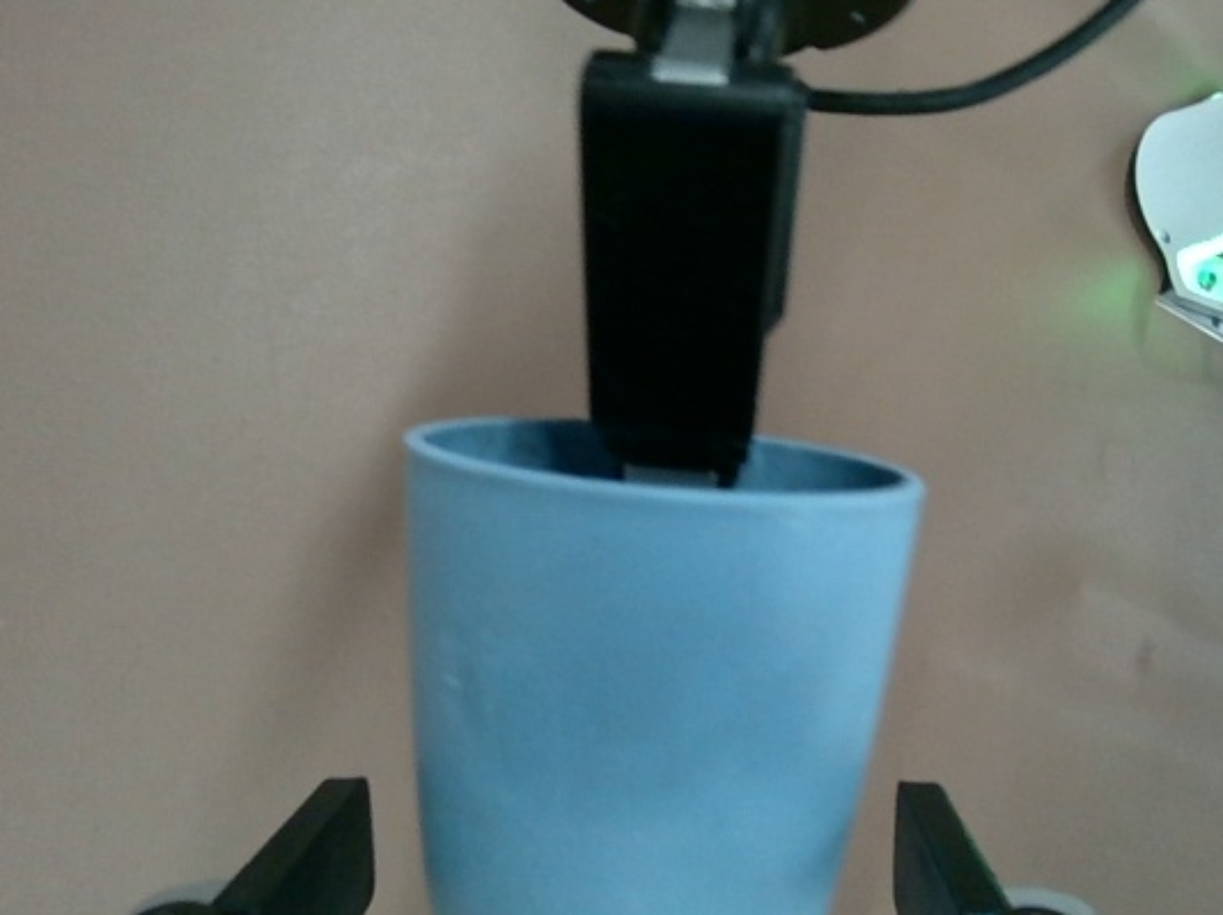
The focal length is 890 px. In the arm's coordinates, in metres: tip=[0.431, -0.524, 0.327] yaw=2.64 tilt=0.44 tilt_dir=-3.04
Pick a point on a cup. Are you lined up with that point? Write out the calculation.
Cup: pixel (652, 661)
Spot straight below the gripper: (632, 834)
Gap right in the picture: about -0.013 m (as if seen from straight overhead; perspective puts the point's pixel right of the landing spot)
Gap up in the picture: about 0.033 m
Picture right, in the arm's axes = (cos(yaw), sin(yaw)) = (cos(2.64), sin(2.64)) = (-0.877, 0.481)
Picture up, in the arm's axes = (-sin(yaw), cos(yaw)) = (-0.481, -0.877)
Move = gap right * picture right + gap up * picture up = -0.013 * (-0.877, 0.481) + 0.033 * (-0.481, -0.877) = (-0.004, -0.035) m
Goal = tip + move = (0.431, -0.524) + (-0.004, -0.035) = (0.427, -0.559) m
Length of the move = sqrt((-0.004)^2 + (-0.035)^2) = 0.035 m
Lined up (within 0.02 m)? 0.035 >= 0.02, so no
